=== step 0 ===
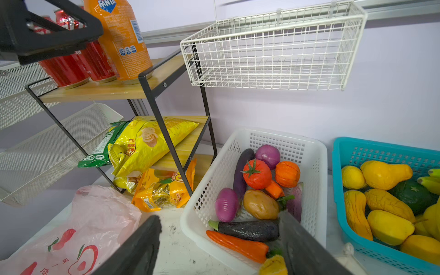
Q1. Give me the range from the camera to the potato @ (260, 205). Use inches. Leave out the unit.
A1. 14.6

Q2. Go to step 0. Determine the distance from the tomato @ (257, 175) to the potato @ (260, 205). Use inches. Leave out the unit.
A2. 2.6

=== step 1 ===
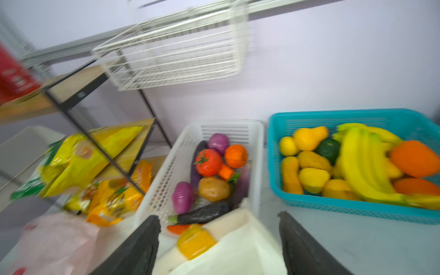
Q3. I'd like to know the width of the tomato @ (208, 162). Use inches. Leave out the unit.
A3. 3.0

